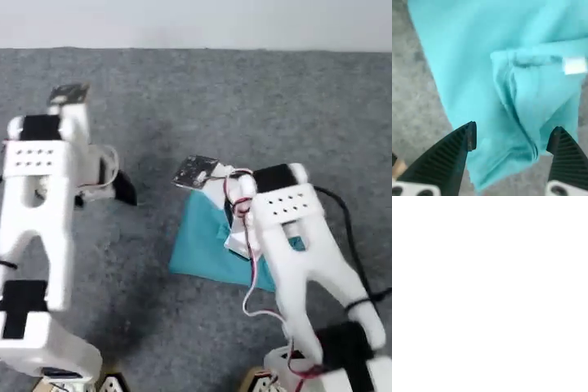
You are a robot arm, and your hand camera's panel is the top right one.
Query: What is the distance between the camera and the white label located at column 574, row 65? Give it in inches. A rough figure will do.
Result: 6
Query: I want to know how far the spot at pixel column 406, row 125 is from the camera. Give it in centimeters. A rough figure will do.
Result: 19
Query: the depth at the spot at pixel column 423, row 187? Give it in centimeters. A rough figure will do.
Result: 7
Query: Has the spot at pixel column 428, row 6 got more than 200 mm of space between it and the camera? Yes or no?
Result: no
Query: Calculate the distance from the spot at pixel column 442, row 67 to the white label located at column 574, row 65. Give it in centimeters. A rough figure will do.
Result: 11
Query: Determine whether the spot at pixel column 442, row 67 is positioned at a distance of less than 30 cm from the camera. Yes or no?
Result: yes
